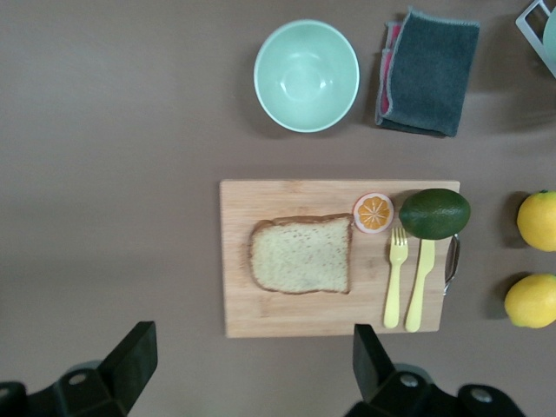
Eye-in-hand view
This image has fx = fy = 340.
Suppose the lens faces north horizontally: is the yellow fork located at (398,242) more to the east or west of the image centre?
East.
Which half, bottom or top, does the yellow fork located at (398,242) occupy after the frame is given a three-quarter turn clockwise?
Top.
